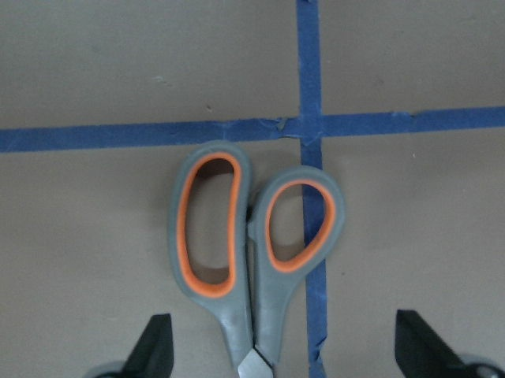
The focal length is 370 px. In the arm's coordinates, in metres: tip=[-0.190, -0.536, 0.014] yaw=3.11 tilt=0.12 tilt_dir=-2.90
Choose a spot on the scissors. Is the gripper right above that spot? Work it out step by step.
Scissors: pixel (253, 346)
Where the gripper would land: (277, 313)
Gap right in the picture ≈ -0.011 m
Gap up in the picture ≈ -0.017 m
Picture right, in the arm's axes = (cos(yaw), sin(yaw)) = (cos(3.11), sin(3.11)) = (-1.000, 0.032)
Picture up, in the arm's axes = (-sin(yaw), cos(yaw)) = (-0.032, -1.000)
Move = gap right · picture right + gap up · picture up = -0.011 · (-1.000, 0.032) + (-0.017) · (-0.032, -1.000) = (0.012, 0.017) m
Goal = tip + move = (-0.190, -0.536) + (0.012, 0.017) = (-0.178, -0.519) m
Length of the move = √(0.012² + 0.017²) = 0.021 m
Lined up (within 0.02 m)? 0.021 ≥ 0.02, so no
